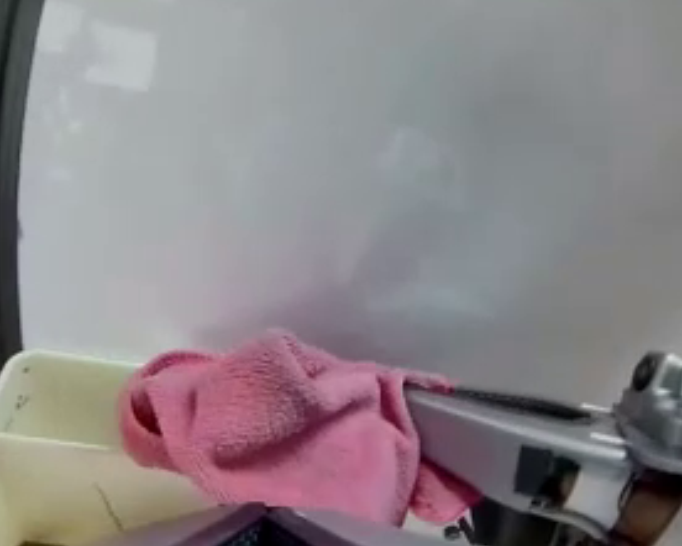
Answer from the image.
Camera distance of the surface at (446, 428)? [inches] 6.0in.
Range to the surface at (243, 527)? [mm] 82mm.
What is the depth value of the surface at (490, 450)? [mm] 138mm.
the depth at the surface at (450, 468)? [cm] 14.8cm.
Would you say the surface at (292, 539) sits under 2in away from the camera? No.
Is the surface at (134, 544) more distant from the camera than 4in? No.
